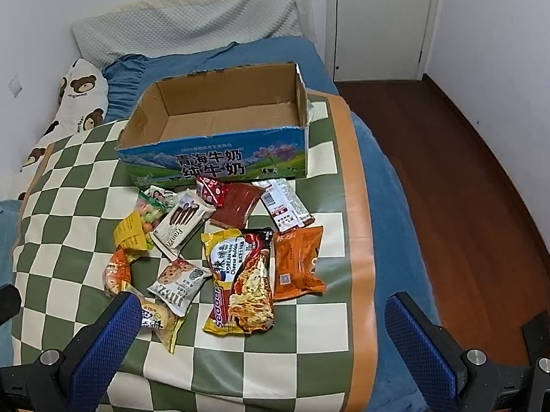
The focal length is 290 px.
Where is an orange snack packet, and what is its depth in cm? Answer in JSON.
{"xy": [297, 246], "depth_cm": 40.4}
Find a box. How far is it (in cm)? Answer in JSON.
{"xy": [232, 124], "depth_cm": 61.2}
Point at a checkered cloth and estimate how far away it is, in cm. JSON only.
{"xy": [292, 372], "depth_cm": 36.2}
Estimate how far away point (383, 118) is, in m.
1.74
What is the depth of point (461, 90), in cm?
162.1
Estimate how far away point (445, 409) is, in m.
0.07
